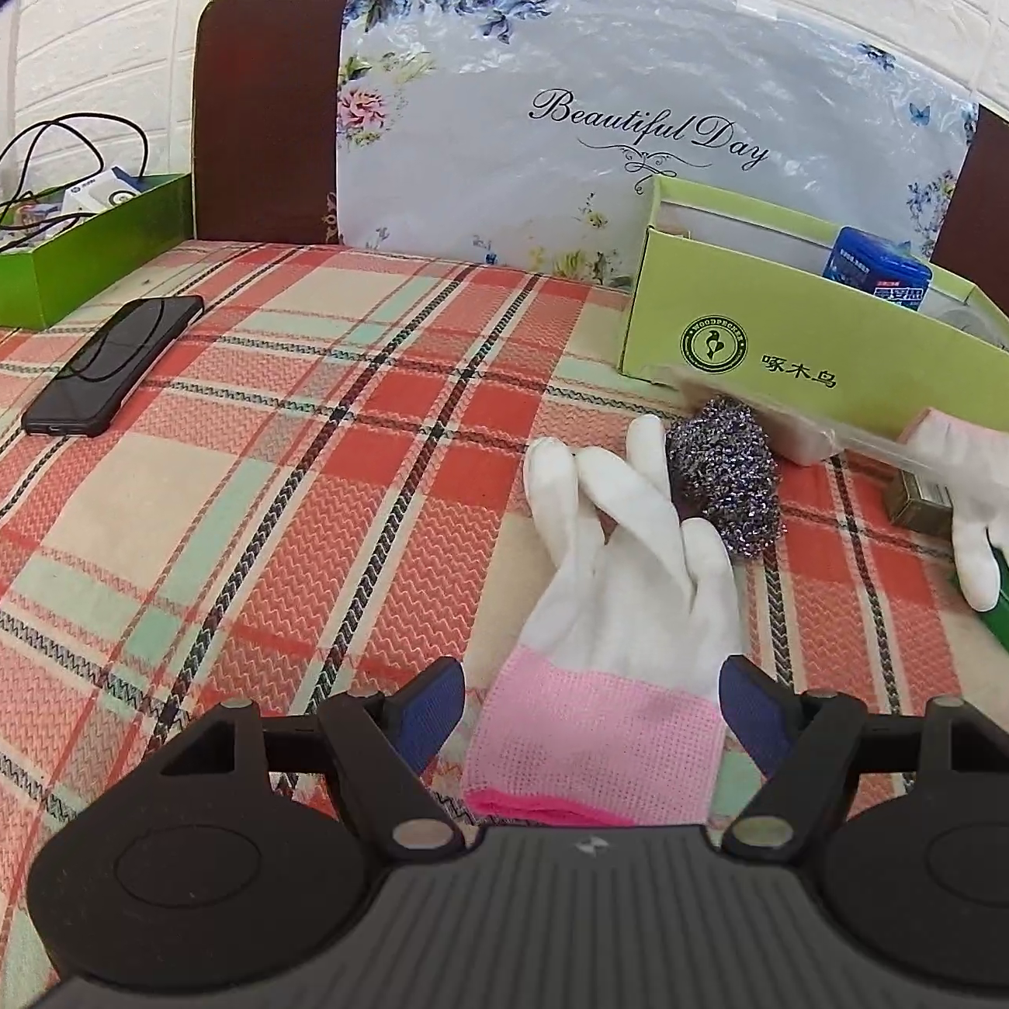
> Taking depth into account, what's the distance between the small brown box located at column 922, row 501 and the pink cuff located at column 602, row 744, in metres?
Looks like 0.208 m.
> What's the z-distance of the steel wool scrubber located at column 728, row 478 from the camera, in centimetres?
Close to 21.9 cm.
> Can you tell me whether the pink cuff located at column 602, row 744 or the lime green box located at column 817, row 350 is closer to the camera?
The pink cuff, it seems.
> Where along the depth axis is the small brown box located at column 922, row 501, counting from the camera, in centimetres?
Around 26.2 cm.
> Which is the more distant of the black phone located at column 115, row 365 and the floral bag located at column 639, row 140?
The more distant is the floral bag.
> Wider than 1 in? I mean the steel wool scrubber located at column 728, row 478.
Yes.
